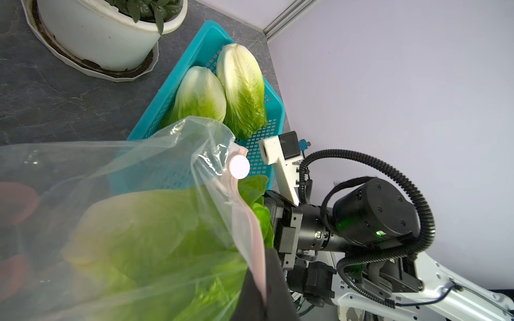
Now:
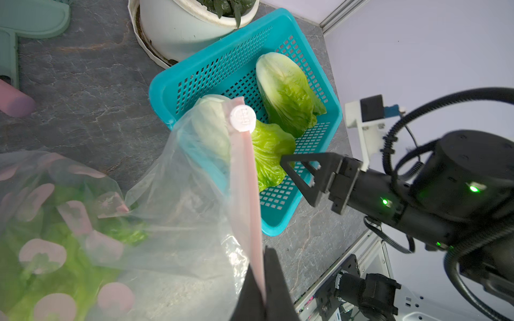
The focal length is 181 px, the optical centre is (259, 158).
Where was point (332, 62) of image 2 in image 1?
[275, 68]
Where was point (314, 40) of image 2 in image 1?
[258, 45]
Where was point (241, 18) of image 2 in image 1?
[165, 25]
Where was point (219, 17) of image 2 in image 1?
[135, 21]
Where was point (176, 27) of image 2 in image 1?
[83, 24]
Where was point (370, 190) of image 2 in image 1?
moved
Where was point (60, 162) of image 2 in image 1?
out of view
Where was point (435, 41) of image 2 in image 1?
[354, 58]
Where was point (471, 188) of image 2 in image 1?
moved
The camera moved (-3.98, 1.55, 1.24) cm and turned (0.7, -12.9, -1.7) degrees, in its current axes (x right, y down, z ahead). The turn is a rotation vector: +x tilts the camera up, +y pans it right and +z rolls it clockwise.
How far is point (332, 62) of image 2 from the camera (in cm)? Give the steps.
Same point in image 1: (275, 68)
Lens distortion: small, but non-square pixels can throw off triangulation
Depth by eye ≈ 70.8 cm
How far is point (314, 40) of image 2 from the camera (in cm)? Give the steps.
Same point in image 1: (258, 45)
Lens distortion: small, but non-square pixels can throw off triangulation
Depth by eye ≈ 64.5 cm
